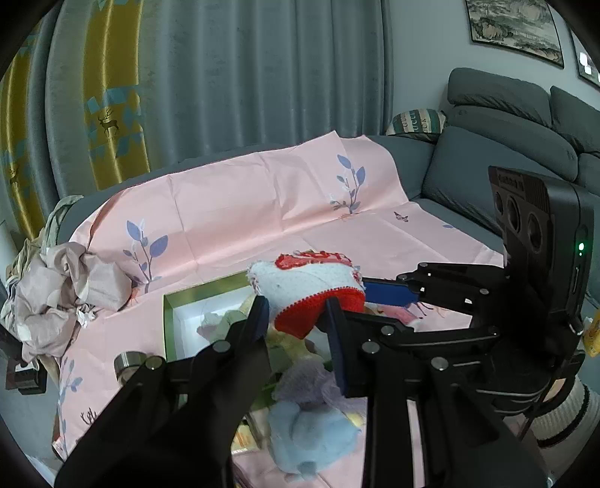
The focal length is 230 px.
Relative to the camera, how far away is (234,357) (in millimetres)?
71

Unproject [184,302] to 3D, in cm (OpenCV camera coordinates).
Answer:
(-19.3, 9.4, 33.9)

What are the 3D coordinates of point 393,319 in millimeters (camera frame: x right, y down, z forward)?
(50, 40, 112)

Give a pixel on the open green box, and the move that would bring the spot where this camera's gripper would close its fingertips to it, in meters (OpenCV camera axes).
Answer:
(171,323), offset (-0.198, 0.083, 0.167)

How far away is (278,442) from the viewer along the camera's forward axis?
0.152m

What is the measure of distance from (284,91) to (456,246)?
3.057 ft

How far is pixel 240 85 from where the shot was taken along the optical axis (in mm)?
763

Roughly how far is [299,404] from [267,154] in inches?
22.61

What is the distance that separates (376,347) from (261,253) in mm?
465

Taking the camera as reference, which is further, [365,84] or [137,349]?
[365,84]

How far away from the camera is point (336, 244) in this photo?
0.540 meters

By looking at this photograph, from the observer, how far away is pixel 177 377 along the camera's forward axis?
0.062m

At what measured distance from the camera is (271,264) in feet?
0.427

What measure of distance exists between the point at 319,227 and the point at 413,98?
1.189 meters

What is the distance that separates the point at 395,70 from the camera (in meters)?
1.074

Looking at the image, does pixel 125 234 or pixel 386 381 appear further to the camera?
pixel 125 234

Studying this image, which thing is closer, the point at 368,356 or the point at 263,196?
the point at 368,356

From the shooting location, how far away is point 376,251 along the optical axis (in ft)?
1.674
